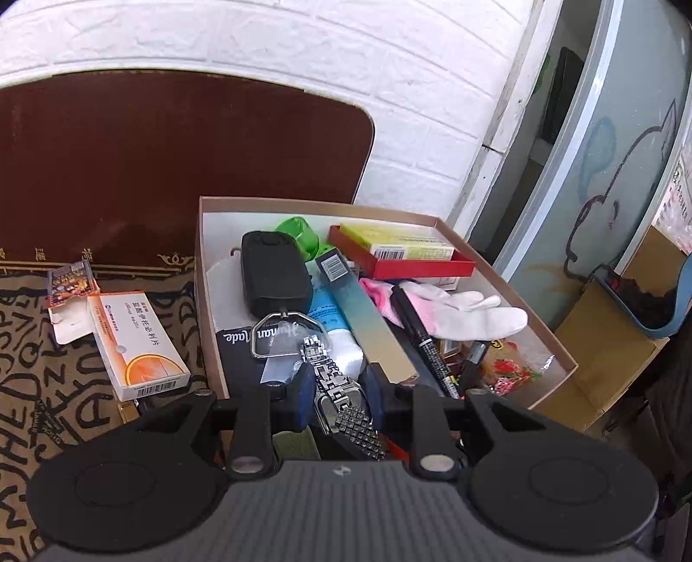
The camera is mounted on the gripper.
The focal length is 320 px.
| camera range to the point at (539, 266) | 25.9 inches |
| more distant of the point at (206, 400) / the point at (494, 71) | The point at (494, 71) |
| the point at (583, 94) rearward offset from the point at (494, 49) | 1.9 inches |
| distance the point at (539, 266) to the point at (206, 400) | 30.3 inches |
